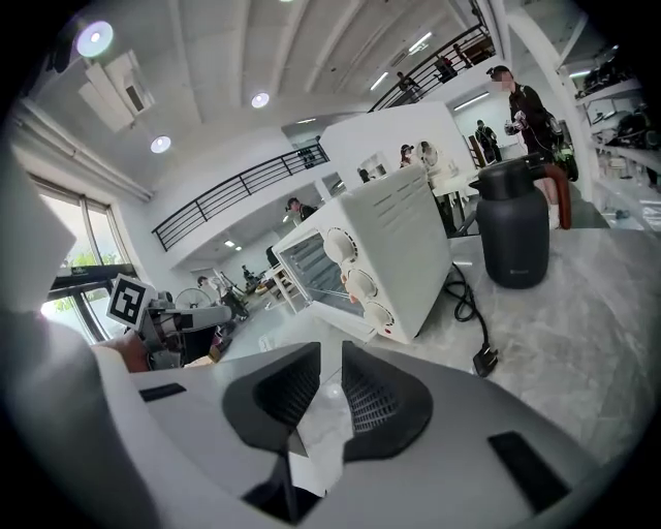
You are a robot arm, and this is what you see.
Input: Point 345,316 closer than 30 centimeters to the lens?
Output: No.
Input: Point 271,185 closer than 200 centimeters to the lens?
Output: No.
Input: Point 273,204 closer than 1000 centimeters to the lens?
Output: Yes.
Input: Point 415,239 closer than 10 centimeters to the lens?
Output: No.
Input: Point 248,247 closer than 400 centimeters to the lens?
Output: No.
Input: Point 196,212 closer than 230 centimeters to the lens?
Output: No.
